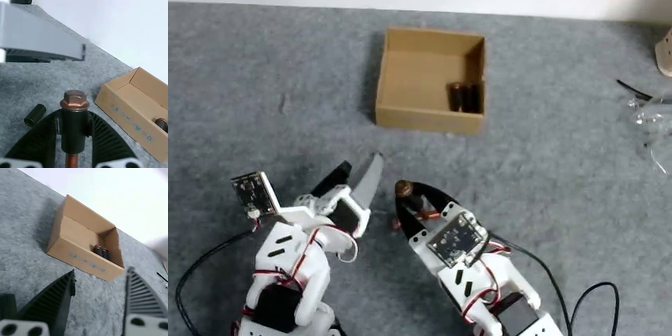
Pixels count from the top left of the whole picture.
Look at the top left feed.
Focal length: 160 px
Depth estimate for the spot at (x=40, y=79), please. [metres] Somewhere near 0.316 m.
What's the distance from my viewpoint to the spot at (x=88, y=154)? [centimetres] Looks like 22.3 cm.
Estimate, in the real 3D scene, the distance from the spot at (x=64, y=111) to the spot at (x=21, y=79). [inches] The distance is about 8.7 in.
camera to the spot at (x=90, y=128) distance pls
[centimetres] About 11.0 cm from the camera.
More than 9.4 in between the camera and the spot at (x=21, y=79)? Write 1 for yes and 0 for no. 1
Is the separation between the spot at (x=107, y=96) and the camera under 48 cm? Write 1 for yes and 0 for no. 1
